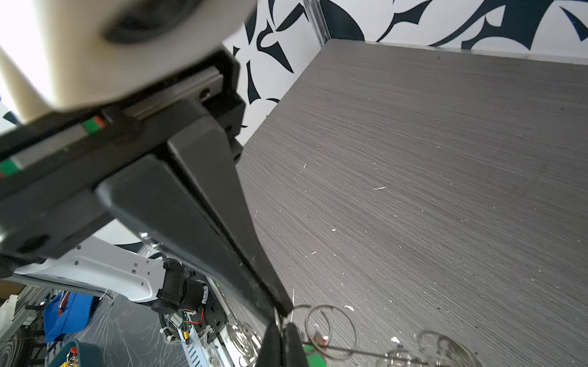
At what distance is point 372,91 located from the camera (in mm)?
609

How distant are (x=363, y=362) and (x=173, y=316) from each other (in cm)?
37.9

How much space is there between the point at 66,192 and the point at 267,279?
0.070 m

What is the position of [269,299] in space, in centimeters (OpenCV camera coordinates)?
(-1.0, 4.3, 9.4)

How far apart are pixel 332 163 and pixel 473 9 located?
38.7cm

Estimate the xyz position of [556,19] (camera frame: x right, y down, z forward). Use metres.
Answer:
(0.437, -0.256, 0.444)

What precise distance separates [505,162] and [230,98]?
465 millimetres

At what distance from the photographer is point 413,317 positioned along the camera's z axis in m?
0.355

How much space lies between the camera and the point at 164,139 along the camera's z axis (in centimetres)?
8.2

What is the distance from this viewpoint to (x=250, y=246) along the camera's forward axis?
0.091 m

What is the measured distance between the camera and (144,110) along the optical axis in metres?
0.085

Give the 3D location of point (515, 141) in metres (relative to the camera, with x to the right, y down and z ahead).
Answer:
(0.357, -0.062, 0.414)

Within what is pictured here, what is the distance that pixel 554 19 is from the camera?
1.458ft

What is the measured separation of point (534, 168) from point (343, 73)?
1.532 ft

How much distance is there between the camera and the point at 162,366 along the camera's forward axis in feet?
1.622

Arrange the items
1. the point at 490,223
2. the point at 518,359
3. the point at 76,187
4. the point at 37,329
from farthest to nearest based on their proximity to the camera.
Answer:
the point at 37,329 → the point at 490,223 → the point at 518,359 → the point at 76,187

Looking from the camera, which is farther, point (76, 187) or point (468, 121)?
point (468, 121)

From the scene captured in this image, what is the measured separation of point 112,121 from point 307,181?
0.495 metres

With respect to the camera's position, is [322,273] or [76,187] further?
[322,273]

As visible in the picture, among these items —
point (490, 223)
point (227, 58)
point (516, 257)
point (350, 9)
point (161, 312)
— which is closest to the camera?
point (227, 58)

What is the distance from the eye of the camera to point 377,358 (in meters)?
0.348

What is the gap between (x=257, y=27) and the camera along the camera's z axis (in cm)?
70.2
